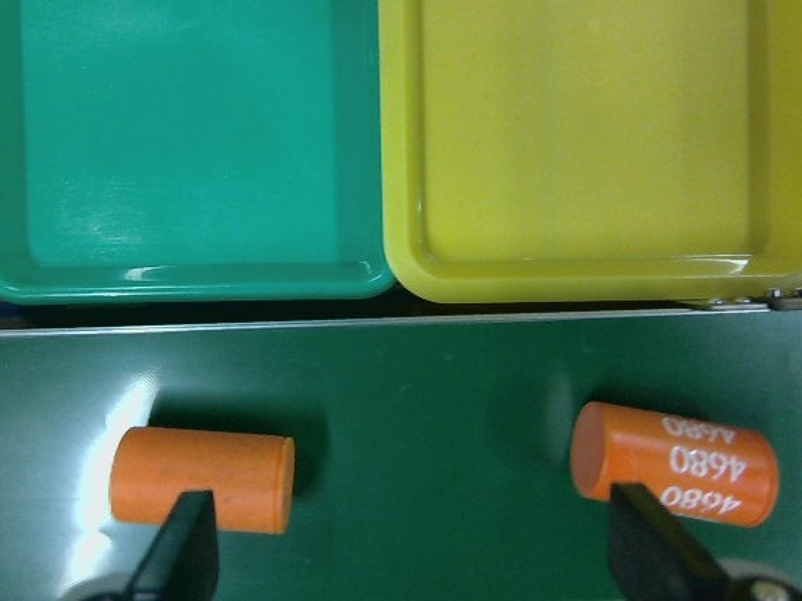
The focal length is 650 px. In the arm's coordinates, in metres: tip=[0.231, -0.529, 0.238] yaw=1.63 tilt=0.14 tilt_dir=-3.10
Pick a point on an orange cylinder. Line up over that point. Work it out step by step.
Orange cylinder: at (160, 462)
Where the gripper would land: (384, 390)
Error right in the picture ~ -0.107 m
Error up in the picture ~ -0.028 m
Picture right, in the arm's axes = (cos(yaw), sin(yaw)) = (cos(1.63), sin(1.63)) = (-0.059, 0.998)
Picture up, in the arm's axes = (-sin(yaw), cos(yaw)) = (-0.998, -0.059)
Move = error right * picture right + error up * picture up = -0.107 * (-0.059, 0.998) + (-0.028) * (-0.998, -0.059) = (0.034, -0.105) m
Target = tip + move = (0.231, -0.529) + (0.034, -0.105) = (0.265, -0.634) m
Distance to move = sqrt(0.034**2 + (-0.105)**2) = 0.110 m
Lined up before the move (within 0.02 m)? 0.110 >= 0.02, so no
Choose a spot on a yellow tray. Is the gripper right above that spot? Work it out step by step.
Yellow tray: at (594, 89)
Where the gripper would land: (384, 390)
Error right in the picture ~ 0.132 m
Error up in the picture ~ 0.169 m
Picture right, in the arm's axes = (cos(yaw), sin(yaw)) = (cos(1.63), sin(1.63)) = (-0.059, 0.998)
Picture up, in the arm's axes = (-sin(yaw), cos(yaw)) = (-0.998, -0.059)
Move = error right * picture right + error up * picture up = 0.132 * (-0.059, 0.998) + 0.169 * (-0.998, -0.059) = (-0.176, 0.122) m
Target = tip + move = (0.231, -0.529) + (-0.176, 0.122) = (0.055, -0.407) m
Distance to move = sqrt((-0.176)**2 + 0.122**2) = 0.214 m
Lined up (within 0.02 m)? 0.214 >= 0.02, so no
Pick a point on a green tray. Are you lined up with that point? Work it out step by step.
Green tray: at (173, 89)
Where the gripper would land: (384, 390)
Error right in the picture ~ -0.122 m
Error up in the picture ~ 0.175 m
Picture right, in the arm's axes = (cos(yaw), sin(yaw)) = (cos(1.63), sin(1.63)) = (-0.059, 0.998)
Picture up, in the arm's axes = (-sin(yaw), cos(yaw)) = (-0.998, -0.059)
Move = error right * picture right + error up * picture up = -0.122 * (-0.059, 0.998) + 0.175 * (-0.998, -0.059) = (-0.167, -0.132) m
Target = tip + move = (0.231, -0.529) + (-0.167, -0.132) = (0.064, -0.661) m
Distance to move = sqrt((-0.167)**2 + (-0.132)**2) = 0.213 m
Lined up (within 0.02 m)? 0.213 >= 0.02, so no
